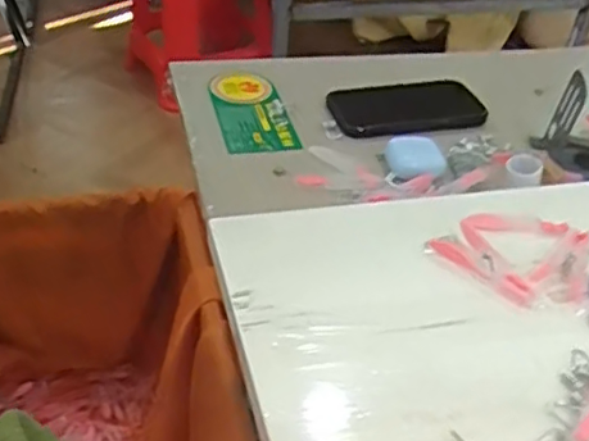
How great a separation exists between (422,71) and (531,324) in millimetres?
450

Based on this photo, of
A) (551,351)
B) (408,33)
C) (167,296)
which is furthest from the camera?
(408,33)

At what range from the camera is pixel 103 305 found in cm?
121.6

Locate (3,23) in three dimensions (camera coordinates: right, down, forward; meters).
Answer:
(-0.813, -0.550, 2.007)

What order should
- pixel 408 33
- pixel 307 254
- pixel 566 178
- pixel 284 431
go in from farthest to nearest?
pixel 408 33 > pixel 566 178 > pixel 307 254 > pixel 284 431

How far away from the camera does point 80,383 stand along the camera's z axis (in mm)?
1257

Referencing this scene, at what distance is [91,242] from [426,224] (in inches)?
28.04

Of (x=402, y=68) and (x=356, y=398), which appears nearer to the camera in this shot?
(x=356, y=398)

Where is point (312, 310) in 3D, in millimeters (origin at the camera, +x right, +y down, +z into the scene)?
(11, 58, 466)

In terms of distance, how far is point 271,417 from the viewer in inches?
15.93

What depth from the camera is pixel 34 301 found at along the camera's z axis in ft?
3.88

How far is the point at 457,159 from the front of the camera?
2.108 ft

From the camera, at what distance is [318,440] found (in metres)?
0.40

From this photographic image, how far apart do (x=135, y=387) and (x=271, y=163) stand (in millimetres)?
769

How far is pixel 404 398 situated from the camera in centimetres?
41.7

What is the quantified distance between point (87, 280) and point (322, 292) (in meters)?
0.79

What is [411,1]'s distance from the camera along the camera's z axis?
228.1 centimetres

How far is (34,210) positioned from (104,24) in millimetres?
1659

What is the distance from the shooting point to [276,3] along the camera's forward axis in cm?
188.8

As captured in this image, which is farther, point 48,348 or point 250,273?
point 48,348

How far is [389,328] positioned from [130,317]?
87.0cm

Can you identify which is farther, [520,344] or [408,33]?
[408,33]

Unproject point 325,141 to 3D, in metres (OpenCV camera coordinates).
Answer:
(0.028, -0.072, 0.665)
